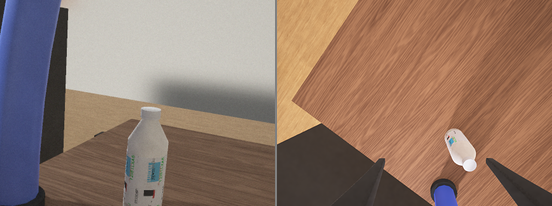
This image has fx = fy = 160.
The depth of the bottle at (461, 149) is 15.0 in.
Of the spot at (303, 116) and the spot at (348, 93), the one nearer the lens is the spot at (348, 93).
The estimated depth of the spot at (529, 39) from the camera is 17.8 in.
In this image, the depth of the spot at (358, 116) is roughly 19.9 in.
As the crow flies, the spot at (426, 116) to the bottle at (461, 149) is 6.2 in.
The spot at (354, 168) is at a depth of 32.6 in.
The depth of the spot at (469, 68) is 18.5 in.
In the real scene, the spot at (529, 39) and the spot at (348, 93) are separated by 22.3 in, point to point.
